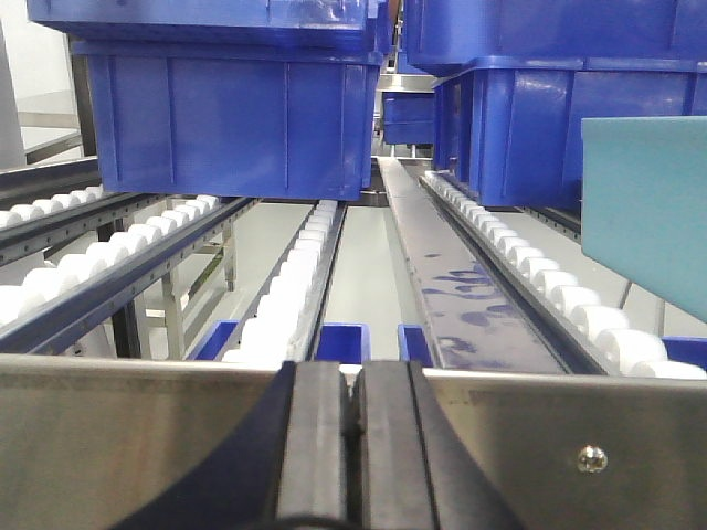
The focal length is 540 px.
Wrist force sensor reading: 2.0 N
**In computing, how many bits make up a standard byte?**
A standard byte is made up of eight bits.

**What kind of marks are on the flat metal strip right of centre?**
Dark, blotchy smudges

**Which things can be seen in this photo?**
There are blue plastic bins, rows of white rollers on metal rails, a pale teal object at the right, and dark gripper fingers.

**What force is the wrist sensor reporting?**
2.0 N

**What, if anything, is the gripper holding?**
The gripper isn't holding anything.

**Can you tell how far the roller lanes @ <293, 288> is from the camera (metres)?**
0.336

